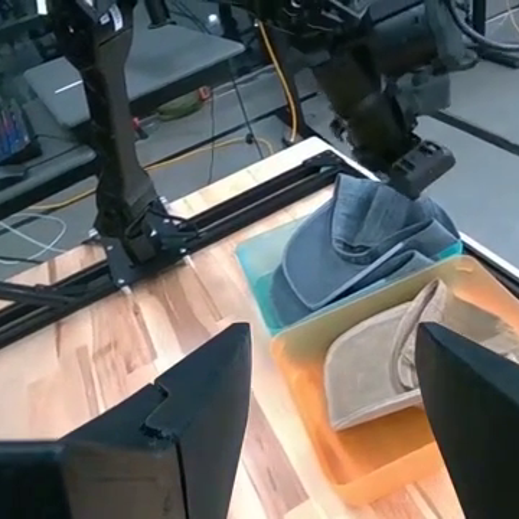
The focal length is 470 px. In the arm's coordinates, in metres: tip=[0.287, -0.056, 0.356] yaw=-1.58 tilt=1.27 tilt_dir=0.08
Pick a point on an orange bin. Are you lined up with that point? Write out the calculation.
Orange bin: at (356, 459)
Spot straight below the gripper: below the image
Offset right in the image ≈ -0.053 m
Offset up in the image ≈ 0.164 m
Image right, in the arm's axes = (cos(yaw), sin(yaw)) = (cos(-1.58), sin(-1.58)) = (-0.009, -1.000)
Image up, in the arm's axes = (-sin(yaw), cos(yaw)) = (1.000, -0.009)
Move = offset right × image right + offset up × image up = -0.053 × (-0.009, -1.000) + 0.164 × (1.000, -0.009) = (0.164, 0.052) m
Target = tip + move = (0.287, -0.056) + (0.164, 0.052) = (0.451, -0.004) m
Distance to move = √(0.164² + 0.052²) = 0.172 m
Lined up (within 0.02 m)? 0.172 ≥ 0.02, so no
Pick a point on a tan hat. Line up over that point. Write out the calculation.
Tan hat: at (369, 369)
Spot straight below the gripper: below the image
Offset right in the image ≈ -0.025 m
Offset up in the image ≈ 0.254 m
Image right, in the arm's axes = (cos(yaw), sin(yaw)) = (cos(-1.58), sin(-1.58)) = (-0.009, -1.000)
Image up, in the arm's axes = (-sin(yaw), cos(yaw)) = (1.000, -0.009)
Move = offset right × image right + offset up × image up = -0.025 × (-0.009, -1.000) + 0.254 × (1.000, -0.009) = (0.254, 0.023) m
Target = tip + move = (0.287, -0.056) + (0.254, 0.023) = (0.541, -0.033) m
Distance to move = √(0.254² + 0.023²) = 0.255 m
Lined up already (within 0.02 m)? 0.255 ≥ 0.02, so no
